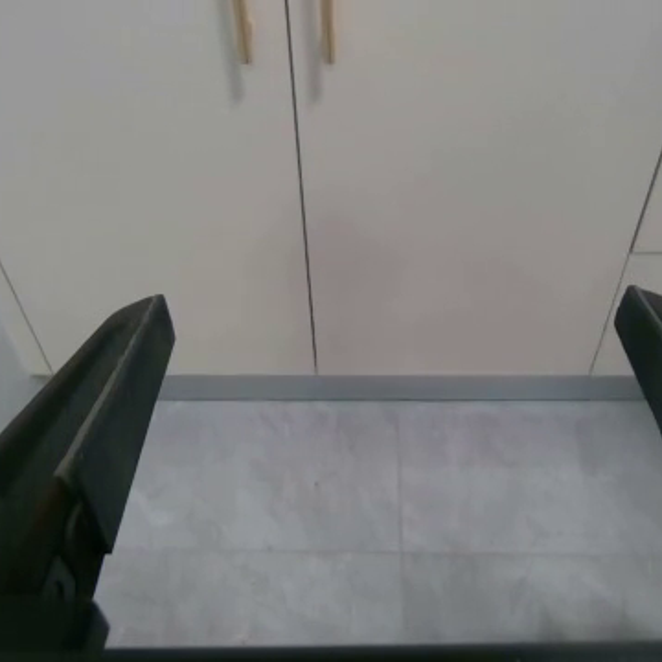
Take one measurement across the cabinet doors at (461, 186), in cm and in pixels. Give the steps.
True span ~ 40.5 cm
Endpoints: (304, 186), (648, 186)
Span in pixels = 648 - 304 = 344 px
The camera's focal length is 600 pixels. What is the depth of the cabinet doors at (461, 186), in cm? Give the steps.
Depth = focal length * true span / span in pixels = 600 * 40.5 / 344 = 70.6 cm
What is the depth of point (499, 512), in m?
0.858
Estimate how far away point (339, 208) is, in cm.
72.4
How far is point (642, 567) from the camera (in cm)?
79.5
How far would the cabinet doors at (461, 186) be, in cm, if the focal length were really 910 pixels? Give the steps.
Depth = focal length * true span / span in pixels = 910 * 40.5 / 344 = 107.1 cm
